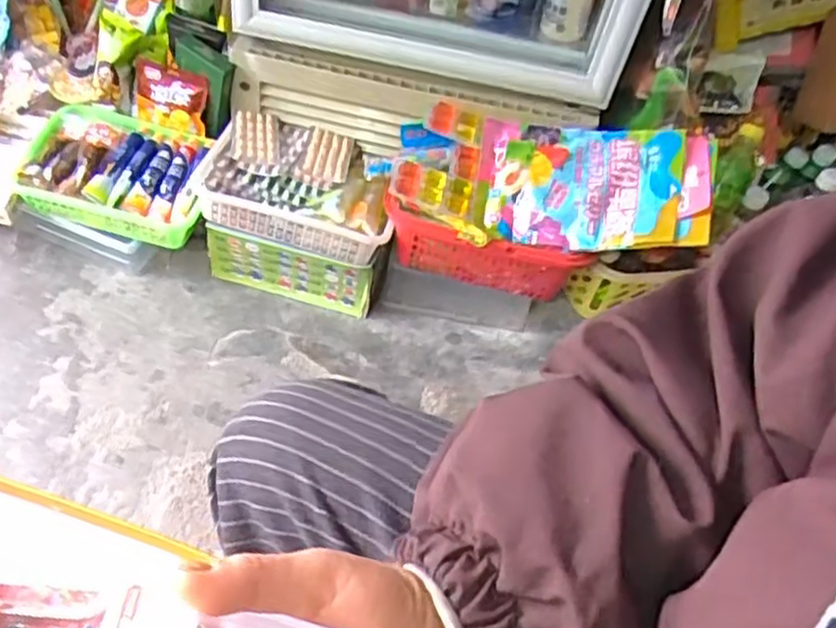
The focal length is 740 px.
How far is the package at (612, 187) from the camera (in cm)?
92.6
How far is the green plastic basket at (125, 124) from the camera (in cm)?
108.2
